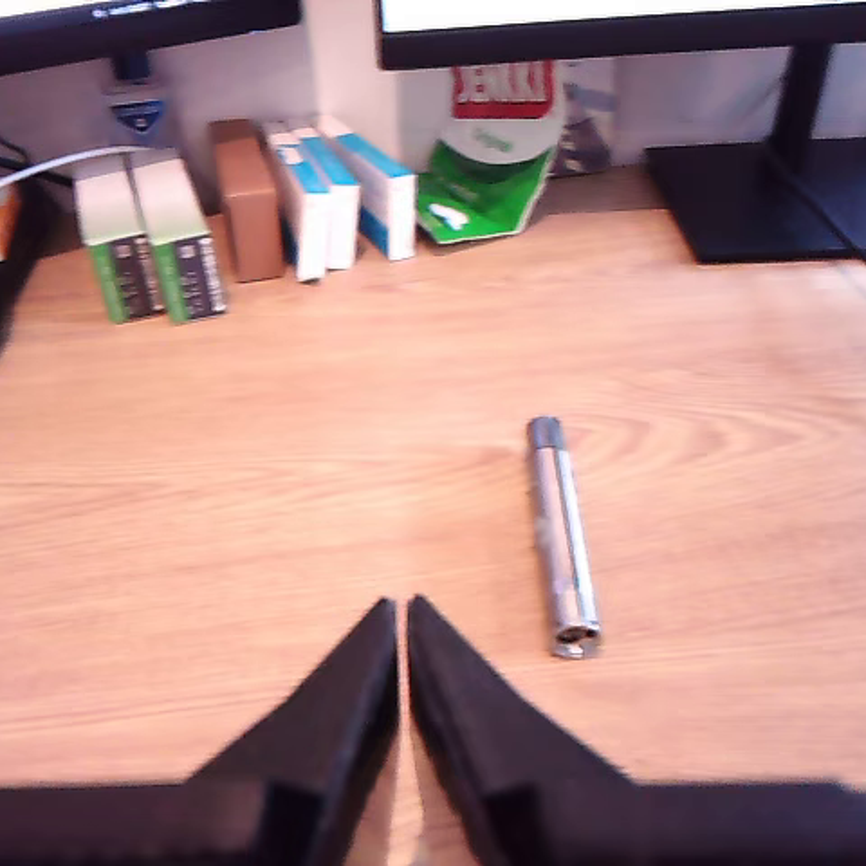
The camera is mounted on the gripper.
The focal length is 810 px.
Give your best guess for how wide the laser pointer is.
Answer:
1.7cm
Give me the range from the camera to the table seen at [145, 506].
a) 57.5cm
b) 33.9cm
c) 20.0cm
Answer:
b
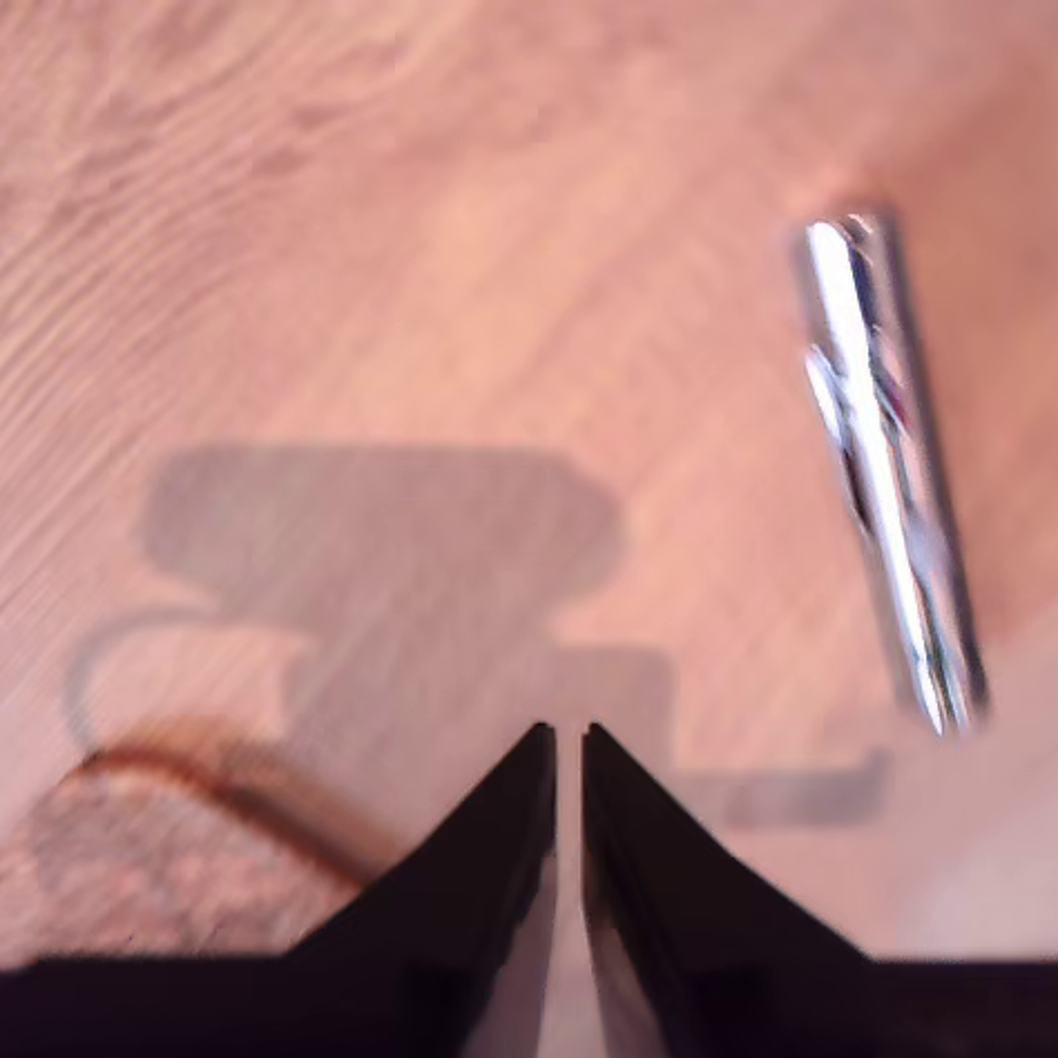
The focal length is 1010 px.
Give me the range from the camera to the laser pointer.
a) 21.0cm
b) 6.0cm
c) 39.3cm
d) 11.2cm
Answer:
a
